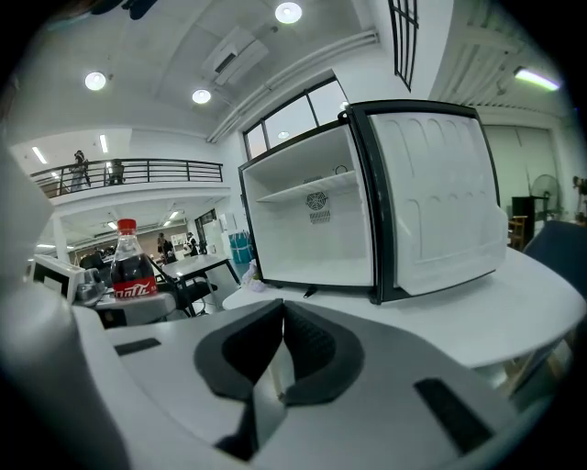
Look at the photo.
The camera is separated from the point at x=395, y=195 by 245 millimeters.
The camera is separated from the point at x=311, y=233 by 641 millimeters.
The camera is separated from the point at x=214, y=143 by 4478 millimeters.
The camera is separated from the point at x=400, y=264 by 263 millimeters.
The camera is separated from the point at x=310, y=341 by 72 millimeters.
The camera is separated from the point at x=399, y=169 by 234 millimeters.
